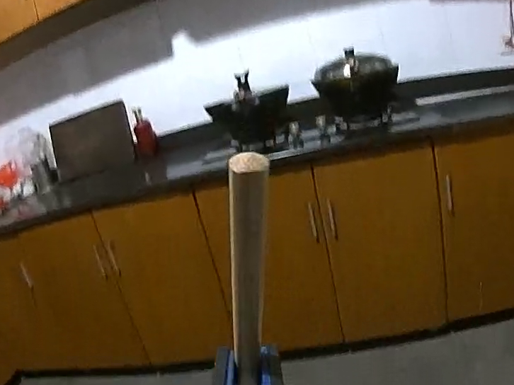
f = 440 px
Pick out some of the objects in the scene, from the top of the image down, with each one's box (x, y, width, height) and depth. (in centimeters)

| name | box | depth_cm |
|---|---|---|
| red bottle | [133, 108, 25, 50] | 185.9 |
| gas stove | [202, 108, 219, 58] | 137.9 |

